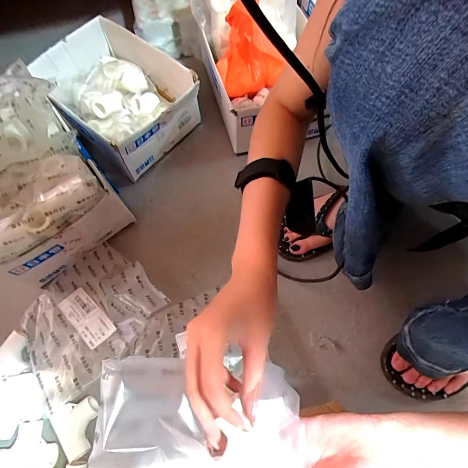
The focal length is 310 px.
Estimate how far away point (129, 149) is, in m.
0.567
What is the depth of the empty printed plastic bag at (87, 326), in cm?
47.2
